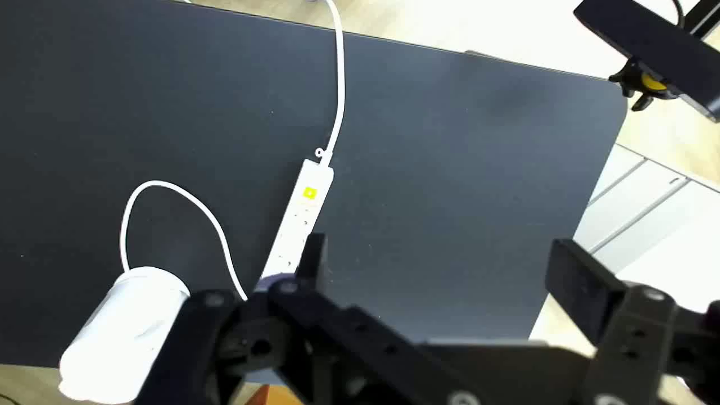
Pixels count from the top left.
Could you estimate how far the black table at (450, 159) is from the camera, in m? 0.679 m
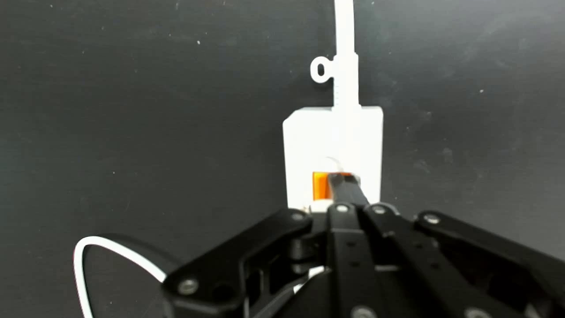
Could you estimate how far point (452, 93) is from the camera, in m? 0.178 m
